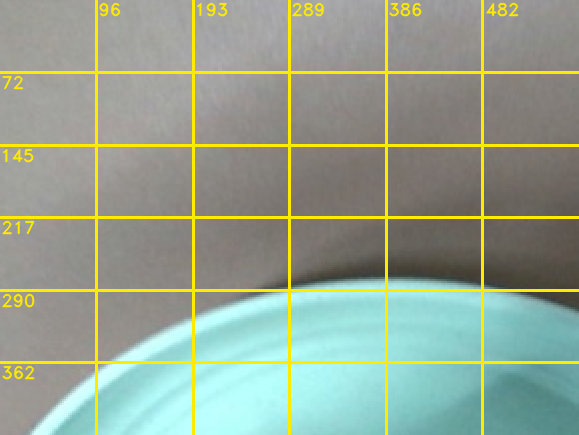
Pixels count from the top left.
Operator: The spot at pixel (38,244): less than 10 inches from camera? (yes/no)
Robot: yes
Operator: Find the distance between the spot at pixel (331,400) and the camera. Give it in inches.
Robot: roughly 7.0 inches
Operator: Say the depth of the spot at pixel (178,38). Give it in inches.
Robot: roughly 7.2 inches
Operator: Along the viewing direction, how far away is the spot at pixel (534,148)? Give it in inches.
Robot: roughly 7.0 inches
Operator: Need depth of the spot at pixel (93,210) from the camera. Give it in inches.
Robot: roughly 7.5 inches
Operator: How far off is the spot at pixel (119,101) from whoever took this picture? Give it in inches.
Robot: roughly 7.3 inches
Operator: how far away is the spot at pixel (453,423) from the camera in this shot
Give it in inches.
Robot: roughly 7.0 inches
